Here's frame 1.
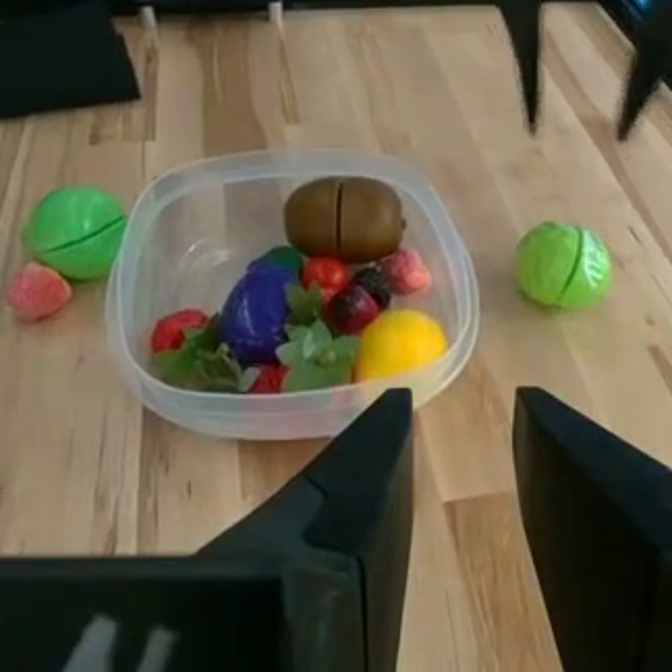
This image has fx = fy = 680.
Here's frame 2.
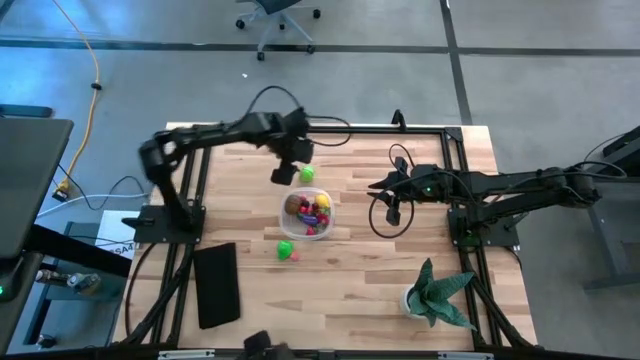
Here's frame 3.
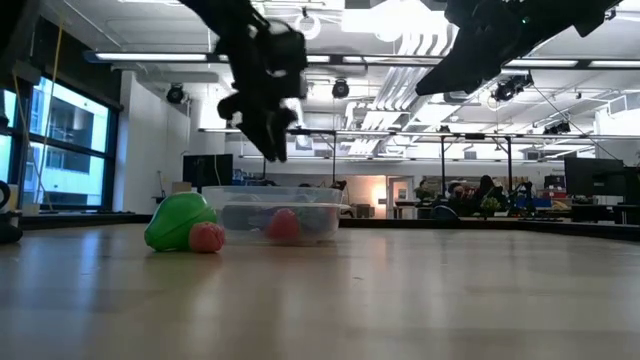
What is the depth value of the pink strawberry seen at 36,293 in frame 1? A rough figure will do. Somewhere near 34 centimetres.
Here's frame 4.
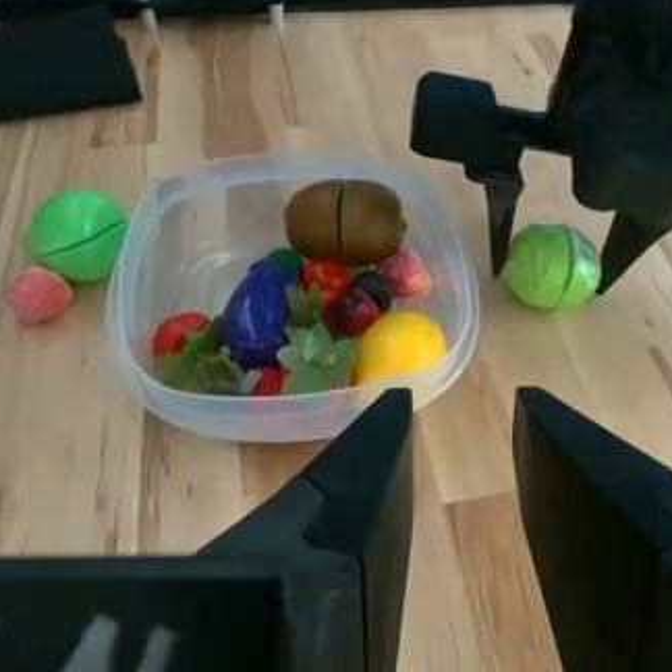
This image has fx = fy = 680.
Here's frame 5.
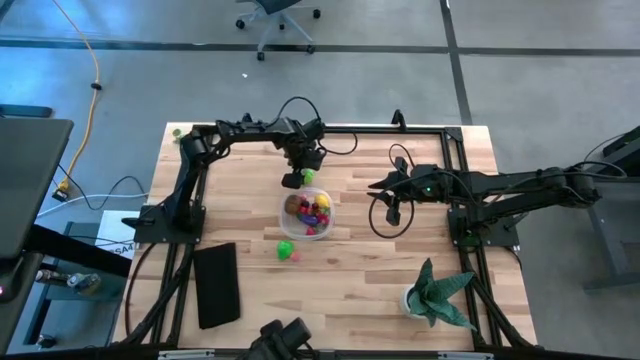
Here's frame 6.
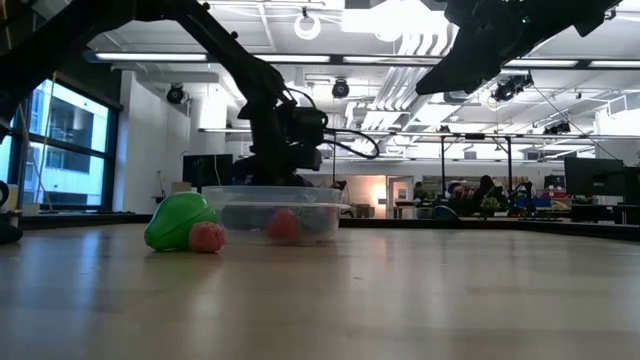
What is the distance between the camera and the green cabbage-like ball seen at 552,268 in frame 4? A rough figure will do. Estimated at 36 centimetres.
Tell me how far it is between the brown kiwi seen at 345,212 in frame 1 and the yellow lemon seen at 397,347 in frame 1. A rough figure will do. I get 9 centimetres.
